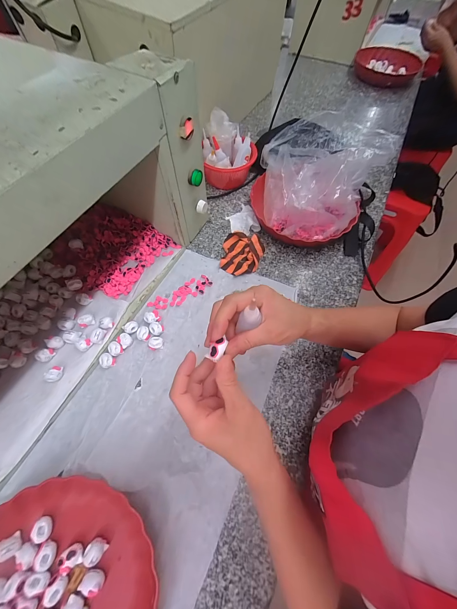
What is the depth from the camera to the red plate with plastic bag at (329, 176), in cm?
54.3
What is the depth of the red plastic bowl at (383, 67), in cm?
88.1
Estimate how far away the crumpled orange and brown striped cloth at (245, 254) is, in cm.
51.0
